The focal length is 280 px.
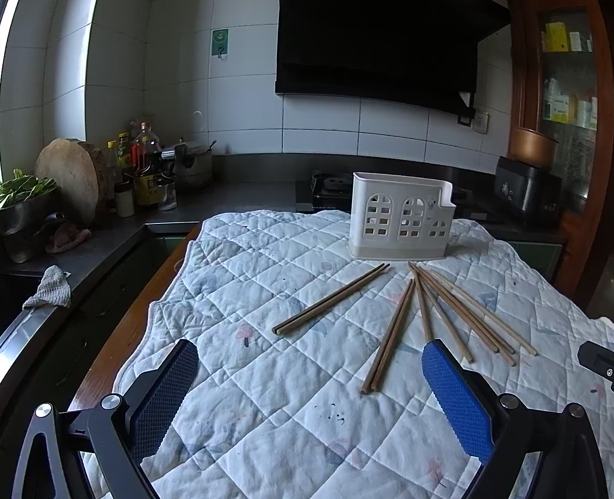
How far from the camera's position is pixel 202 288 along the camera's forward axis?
0.396m

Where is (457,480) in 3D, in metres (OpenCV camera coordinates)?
(0.122, 0.184, 0.141)

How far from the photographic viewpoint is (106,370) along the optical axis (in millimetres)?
242

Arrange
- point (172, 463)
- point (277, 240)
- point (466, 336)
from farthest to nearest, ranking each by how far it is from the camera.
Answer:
point (277, 240) > point (466, 336) > point (172, 463)

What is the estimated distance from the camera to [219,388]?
238mm

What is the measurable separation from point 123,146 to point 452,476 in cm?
114.7

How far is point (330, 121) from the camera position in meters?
1.115

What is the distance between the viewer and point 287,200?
90.4 centimetres

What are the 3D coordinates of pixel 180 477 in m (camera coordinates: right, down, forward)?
(-0.100, 0.175, 0.146)

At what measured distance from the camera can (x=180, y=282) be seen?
1.347ft

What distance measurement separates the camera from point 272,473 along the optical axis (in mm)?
161

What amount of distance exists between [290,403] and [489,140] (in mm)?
1501

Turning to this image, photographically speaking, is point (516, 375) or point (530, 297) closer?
point (516, 375)

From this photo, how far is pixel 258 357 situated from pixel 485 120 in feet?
4.831

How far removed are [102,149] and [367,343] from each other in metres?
1.040

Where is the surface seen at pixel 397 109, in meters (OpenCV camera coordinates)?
(0.398, -0.627, 1.093)

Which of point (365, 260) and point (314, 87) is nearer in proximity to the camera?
point (365, 260)

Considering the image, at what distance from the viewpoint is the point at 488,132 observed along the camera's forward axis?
1.123 metres

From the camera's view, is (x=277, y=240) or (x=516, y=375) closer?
(x=516, y=375)

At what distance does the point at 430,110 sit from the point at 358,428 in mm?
1306

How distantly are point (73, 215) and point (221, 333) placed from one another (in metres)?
0.710

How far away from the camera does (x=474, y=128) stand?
1.115 m

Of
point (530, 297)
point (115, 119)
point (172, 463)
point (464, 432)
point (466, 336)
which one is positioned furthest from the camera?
point (115, 119)
